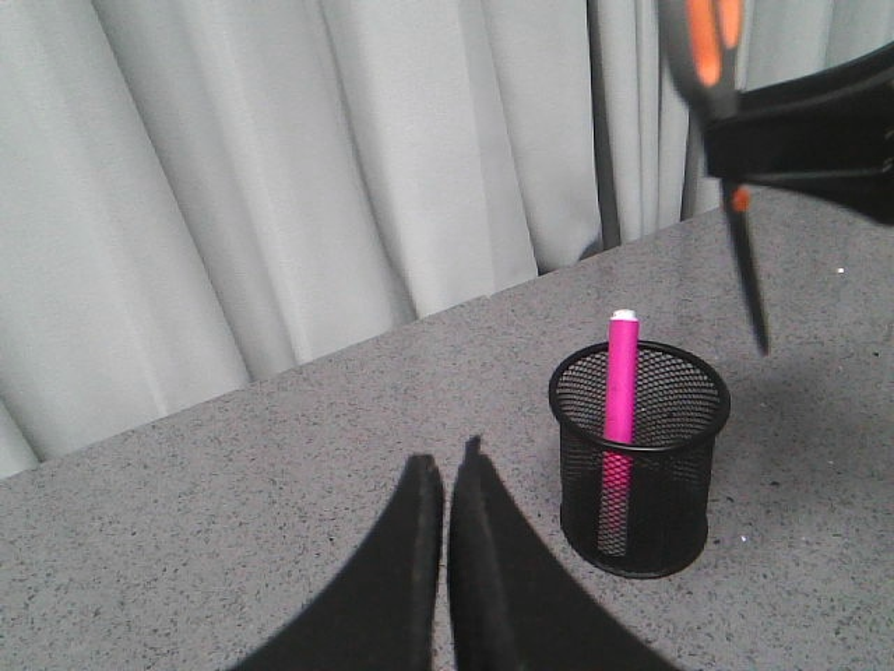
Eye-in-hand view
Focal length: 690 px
<question>For my lab report, what is the width of the bin? I need it in cm.</question>
<answer>About 7.3 cm.</answer>
<question>How far does the pen lie from the point of view of this shot? I need it in cm.</question>
<answer>About 34.6 cm.</answer>
<question>Length of the bin? I need it in cm.</question>
<answer>About 12.5 cm.</answer>
<question>Taking depth into account, what's the distance between the pen at pixel (x=618, y=420) and the scissors at pixel (x=727, y=155)? I need it in cm.</question>
<answer>About 14.4 cm.</answer>
